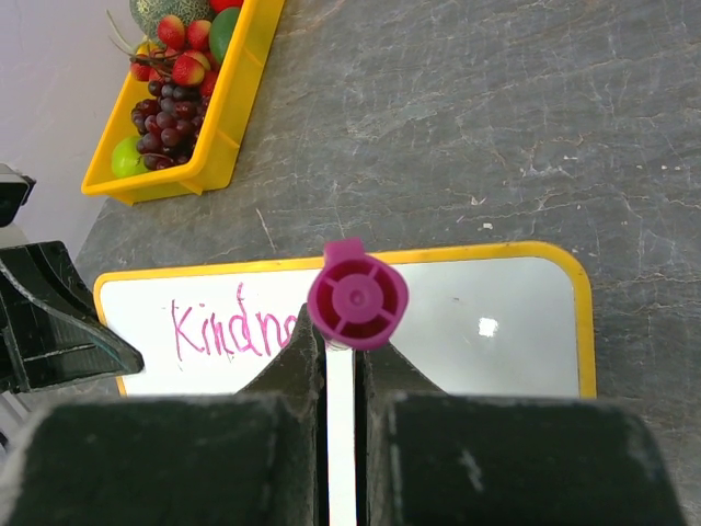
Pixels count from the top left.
depth of pixel x=457, y=350
(Unit: cm) No need to be exact.
18

Which lies at the greater depth: pixel x=583, y=155 or pixel x=598, y=352?
pixel x=583, y=155

80 cm — is pixel x=318, y=163 closer than that to the camera? Yes or no?
Yes.

Along the optical axis, what's the offset from pixel x=536, y=87 to pixel x=226, y=77? (Unit: cm) No need to be exact.
14

